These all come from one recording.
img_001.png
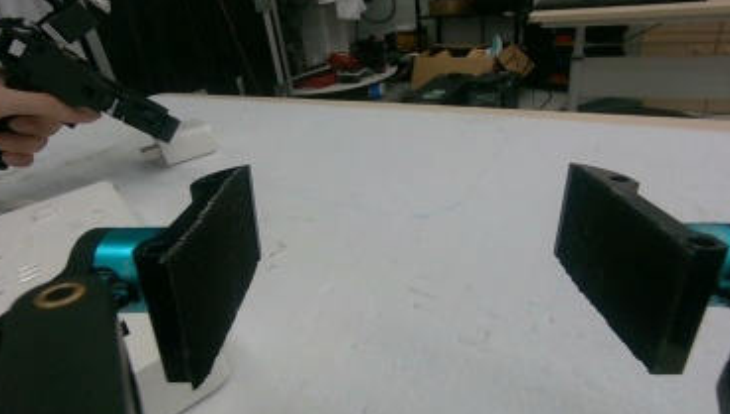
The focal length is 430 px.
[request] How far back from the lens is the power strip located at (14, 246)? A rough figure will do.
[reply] Around 0.25 m.
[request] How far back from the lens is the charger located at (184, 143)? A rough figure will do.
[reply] Around 0.41 m.
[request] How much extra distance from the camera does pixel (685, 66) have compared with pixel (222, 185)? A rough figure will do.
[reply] Around 1.37 m.
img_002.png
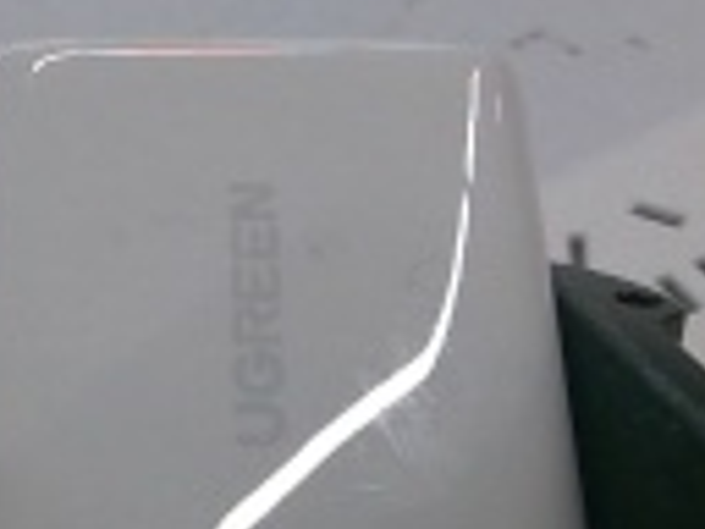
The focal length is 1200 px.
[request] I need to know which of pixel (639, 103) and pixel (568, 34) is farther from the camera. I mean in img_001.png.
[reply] Pixel (568, 34).
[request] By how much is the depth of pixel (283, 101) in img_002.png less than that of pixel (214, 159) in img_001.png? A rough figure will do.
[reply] 0.33 m.
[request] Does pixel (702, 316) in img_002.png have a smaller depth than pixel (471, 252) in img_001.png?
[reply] Yes.
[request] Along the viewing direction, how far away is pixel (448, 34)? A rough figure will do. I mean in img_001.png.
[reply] Around 3.06 m.
